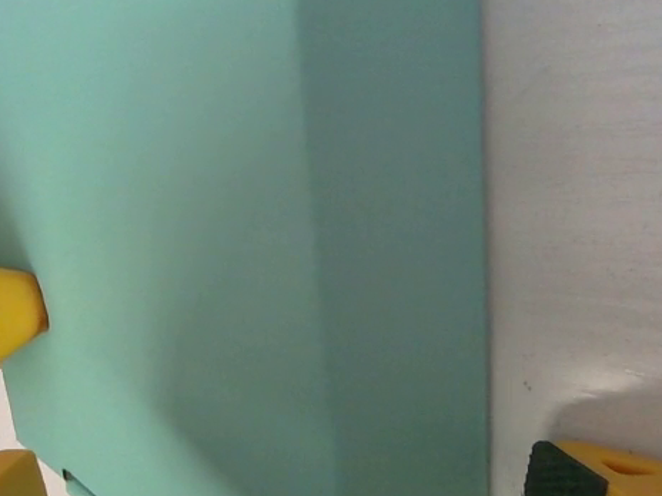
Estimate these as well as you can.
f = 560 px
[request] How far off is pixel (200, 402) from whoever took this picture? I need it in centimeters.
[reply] I'd say 9.2 centimeters.
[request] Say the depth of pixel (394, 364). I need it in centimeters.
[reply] Estimated at 8.2 centimeters.
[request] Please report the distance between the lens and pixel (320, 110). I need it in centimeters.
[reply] Estimated at 7.0 centimeters.
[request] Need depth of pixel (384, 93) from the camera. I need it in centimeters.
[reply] Depth: 7.6 centimeters.
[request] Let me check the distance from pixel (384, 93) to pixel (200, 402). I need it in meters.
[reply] Around 0.058 meters.
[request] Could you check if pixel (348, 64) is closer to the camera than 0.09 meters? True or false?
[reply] True.
